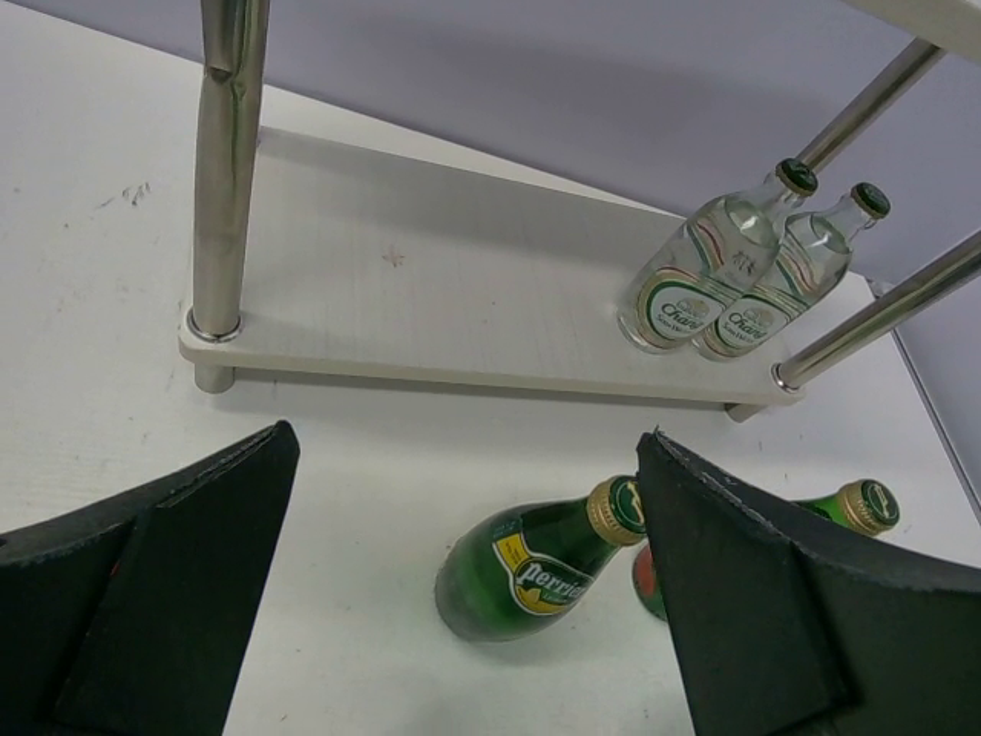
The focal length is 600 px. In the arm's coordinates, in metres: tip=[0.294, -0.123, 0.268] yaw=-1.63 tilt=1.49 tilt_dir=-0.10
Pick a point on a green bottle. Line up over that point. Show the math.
Green bottle: pixel (518, 571)
Going straight down, the gripper lands at: (301, 633)
Error right in the picture ≈ 0.083 m
Error up in the picture ≈ 0.016 m
Picture right, in the arm's axes = (cos(yaw), sin(yaw)) = (cos(-1.63), sin(-1.63)) = (-0.059, -0.998)
Picture up, in the arm's axes = (-sin(yaw), cos(yaw)) = (0.998, -0.059)
Move = error right × picture right + error up × picture up = 0.083 × (-0.059, -0.998) + 0.016 × (0.998, -0.059) = (0.011, -0.084) m
Target = tip + move = (0.294, -0.123) + (0.011, -0.084) = (0.305, -0.207) m
Distance to move = √(0.011² + (-0.084)²) = 0.085 m
Lined up before the move (within 0.02 m)? 0.085 ≥ 0.02, so no
